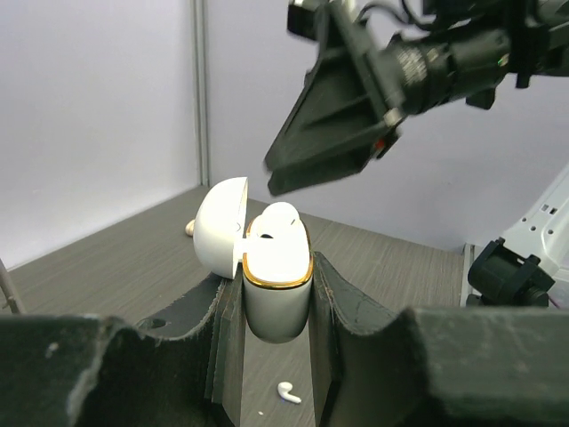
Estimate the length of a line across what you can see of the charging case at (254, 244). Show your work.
Actual size ≈ 5.1 cm
Edge pixels: (212, 187), (307, 315)
Size in the image = sqrt((307 - 212)^2 + (315 - 187)^2) = 159 px
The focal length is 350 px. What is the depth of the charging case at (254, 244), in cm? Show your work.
Depth = focal length * actual size / size in the image = 350 * 5.1 / 159 = 11.2 cm
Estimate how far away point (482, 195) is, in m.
0.723
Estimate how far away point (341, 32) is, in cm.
22.9
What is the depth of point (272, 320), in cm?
10.8
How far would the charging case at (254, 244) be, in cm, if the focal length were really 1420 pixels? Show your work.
Depth = focal length * actual size / size in the image = 1420 * 5.1 / 159 = 45.5 cm
